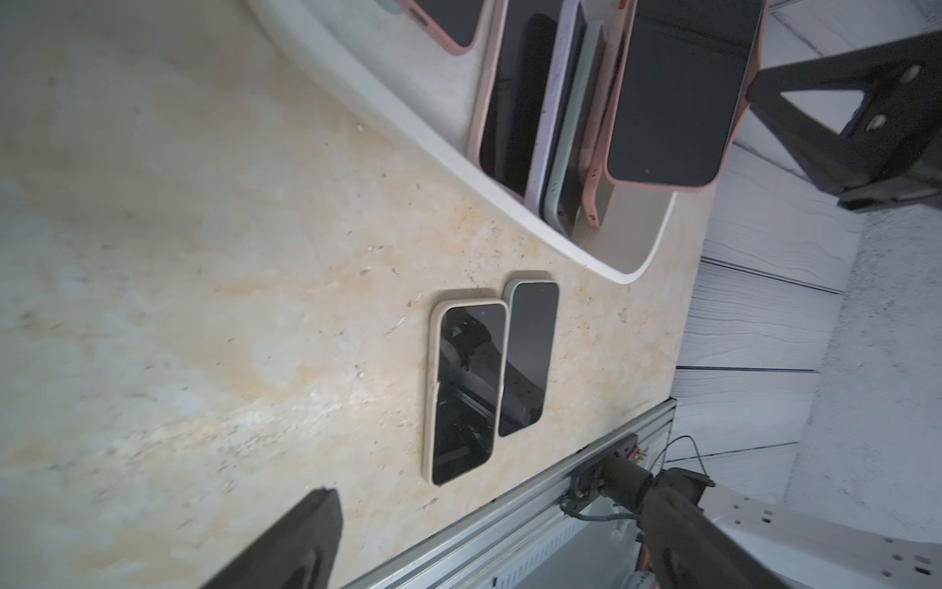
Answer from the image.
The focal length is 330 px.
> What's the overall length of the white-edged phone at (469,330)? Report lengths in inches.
It comes to about 5.8 in.
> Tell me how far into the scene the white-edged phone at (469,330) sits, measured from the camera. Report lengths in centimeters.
Depth: 26.5 cm.
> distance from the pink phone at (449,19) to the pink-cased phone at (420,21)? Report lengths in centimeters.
My estimate is 1.8 cm.
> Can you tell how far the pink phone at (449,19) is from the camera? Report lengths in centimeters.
18.9 cm from the camera.
